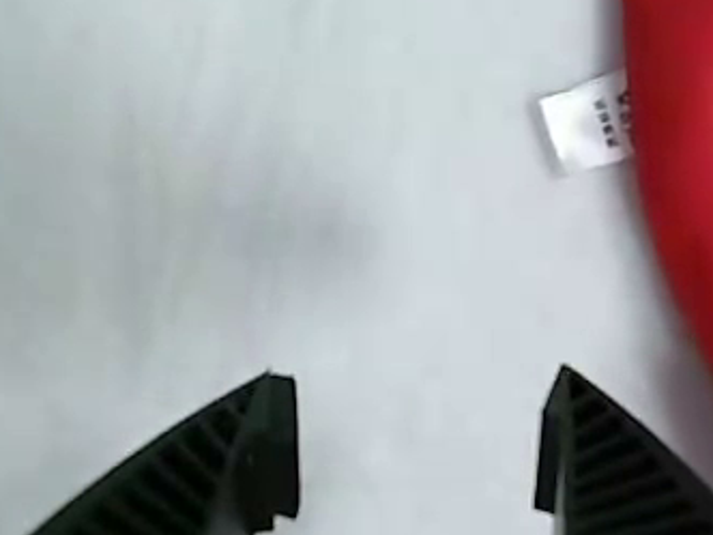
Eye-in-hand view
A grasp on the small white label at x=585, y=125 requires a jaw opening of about 1.7 cm.
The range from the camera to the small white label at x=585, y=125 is 17.8 cm.
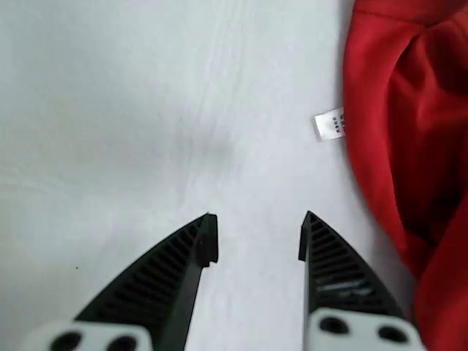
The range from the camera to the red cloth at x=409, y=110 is 18.0 cm.
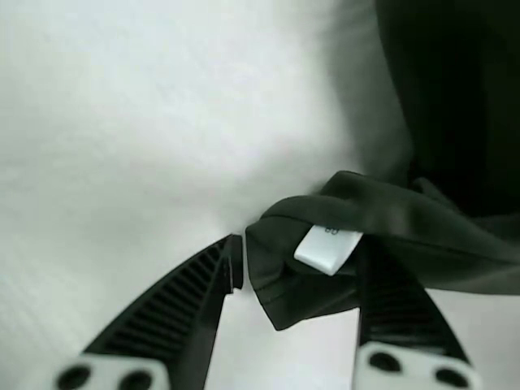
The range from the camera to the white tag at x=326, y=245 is 11.7 cm.
